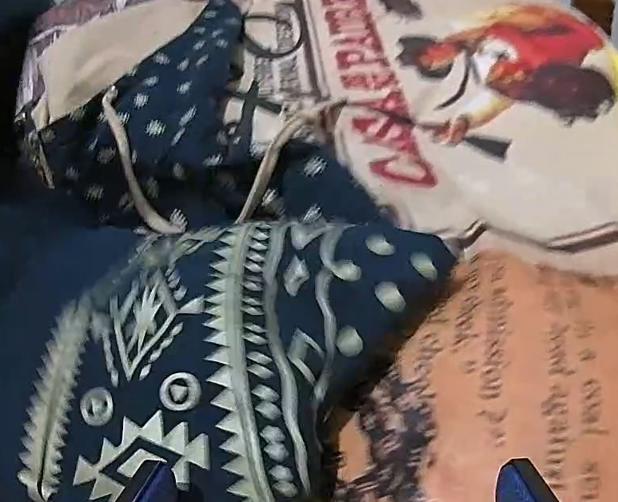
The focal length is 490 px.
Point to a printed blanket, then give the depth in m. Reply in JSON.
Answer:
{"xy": [553, 400], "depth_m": 0.135}

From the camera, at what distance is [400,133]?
0.956 feet

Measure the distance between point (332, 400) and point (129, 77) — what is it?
10.76 inches

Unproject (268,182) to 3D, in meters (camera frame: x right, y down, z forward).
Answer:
(-0.019, -0.033, 0.232)

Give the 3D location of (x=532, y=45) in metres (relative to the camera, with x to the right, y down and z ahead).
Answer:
(0.161, -0.159, 0.317)

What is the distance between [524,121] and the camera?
0.28 meters

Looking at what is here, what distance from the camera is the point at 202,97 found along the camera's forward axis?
10.81 inches

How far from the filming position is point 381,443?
14.5 centimetres

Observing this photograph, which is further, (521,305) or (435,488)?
(521,305)

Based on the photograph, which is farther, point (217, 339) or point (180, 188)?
point (180, 188)

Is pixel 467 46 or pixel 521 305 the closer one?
pixel 521 305

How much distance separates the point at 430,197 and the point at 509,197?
44mm

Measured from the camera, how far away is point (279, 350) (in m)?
0.14

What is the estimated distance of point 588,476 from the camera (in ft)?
0.38

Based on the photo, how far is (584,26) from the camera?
1.082 feet

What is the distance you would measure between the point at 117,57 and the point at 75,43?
0.04m

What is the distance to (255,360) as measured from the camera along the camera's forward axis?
14.0 centimetres

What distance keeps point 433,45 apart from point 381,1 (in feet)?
0.29
